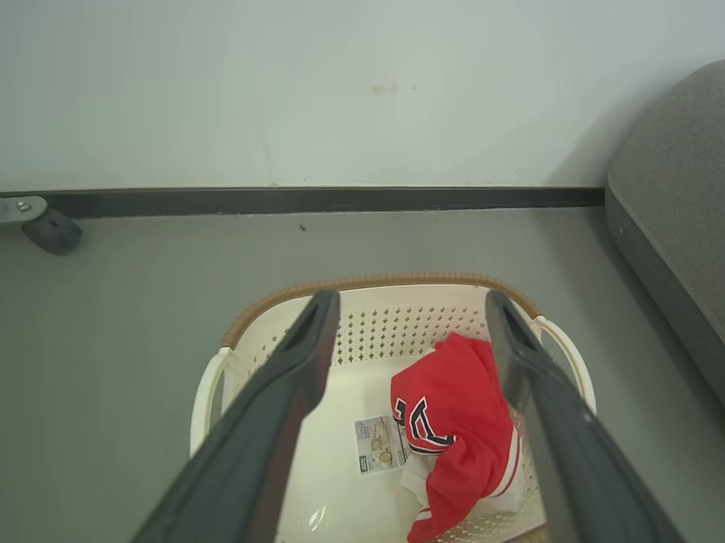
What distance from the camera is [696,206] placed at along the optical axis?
40.2cm

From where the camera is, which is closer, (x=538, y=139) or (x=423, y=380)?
(x=423, y=380)

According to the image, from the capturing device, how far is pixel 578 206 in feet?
2.18

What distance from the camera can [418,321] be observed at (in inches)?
15.94

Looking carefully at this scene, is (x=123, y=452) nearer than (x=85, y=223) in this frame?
Yes

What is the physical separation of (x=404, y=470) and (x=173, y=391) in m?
0.27

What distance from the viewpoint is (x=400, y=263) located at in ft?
1.83

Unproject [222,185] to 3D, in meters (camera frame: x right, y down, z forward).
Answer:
(-0.201, -0.126, 0.564)

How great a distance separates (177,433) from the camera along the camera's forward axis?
40.1 centimetres

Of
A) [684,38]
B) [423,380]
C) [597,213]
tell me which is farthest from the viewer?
[597,213]

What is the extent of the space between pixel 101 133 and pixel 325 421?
447 mm

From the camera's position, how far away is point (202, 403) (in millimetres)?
261

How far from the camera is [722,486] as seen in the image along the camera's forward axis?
0.37m

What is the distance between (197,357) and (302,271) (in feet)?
0.57

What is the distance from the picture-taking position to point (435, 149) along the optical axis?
549 mm

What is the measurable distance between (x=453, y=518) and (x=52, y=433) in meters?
0.42

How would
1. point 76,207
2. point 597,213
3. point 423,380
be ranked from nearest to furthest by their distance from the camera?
point 423,380
point 76,207
point 597,213

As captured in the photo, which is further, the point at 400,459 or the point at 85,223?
the point at 85,223

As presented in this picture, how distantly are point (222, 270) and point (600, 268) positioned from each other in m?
0.60

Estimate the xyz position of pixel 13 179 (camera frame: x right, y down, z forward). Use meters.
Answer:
(-0.456, -0.121, 0.519)

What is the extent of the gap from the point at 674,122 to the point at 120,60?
674 millimetres

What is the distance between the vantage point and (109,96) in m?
0.45

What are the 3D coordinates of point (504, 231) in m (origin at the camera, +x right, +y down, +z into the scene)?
(0.250, -0.070, 0.616)
